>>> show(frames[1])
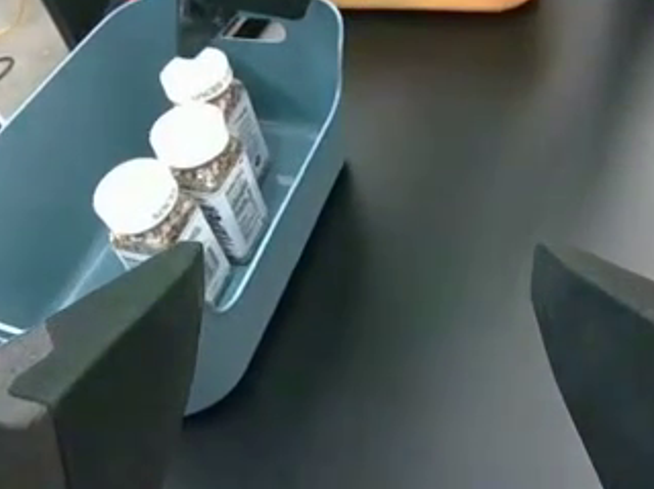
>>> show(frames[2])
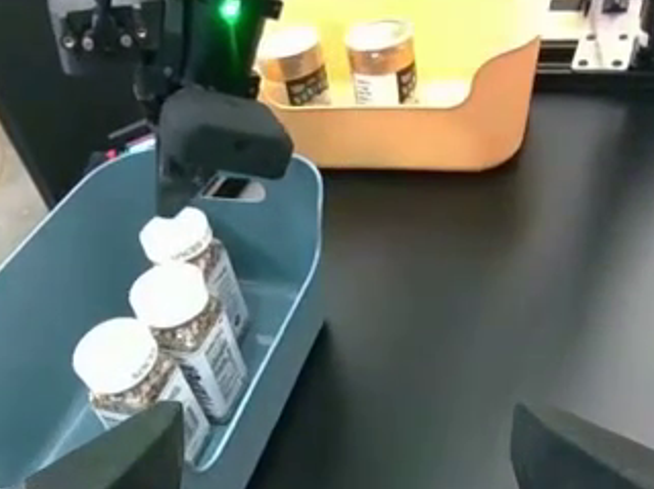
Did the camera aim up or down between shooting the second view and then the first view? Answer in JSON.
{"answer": "down"}
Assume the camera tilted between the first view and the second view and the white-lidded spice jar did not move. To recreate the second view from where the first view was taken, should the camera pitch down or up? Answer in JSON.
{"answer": "up"}
